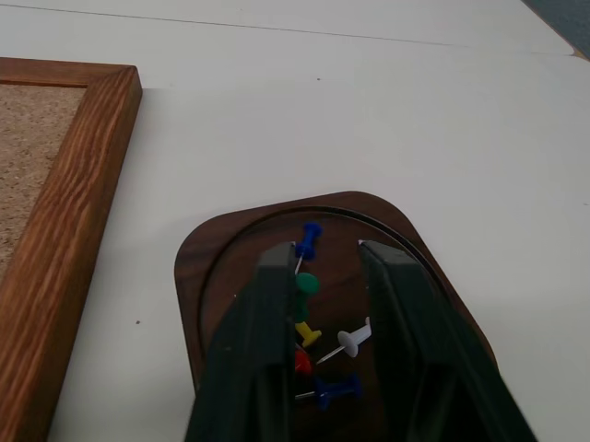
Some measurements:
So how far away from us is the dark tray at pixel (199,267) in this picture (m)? About 0.121 m.
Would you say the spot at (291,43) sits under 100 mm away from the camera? No.
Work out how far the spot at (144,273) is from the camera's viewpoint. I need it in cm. About 12.7 cm.
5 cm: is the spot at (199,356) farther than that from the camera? Yes.
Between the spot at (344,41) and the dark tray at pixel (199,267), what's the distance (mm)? About 205 mm.
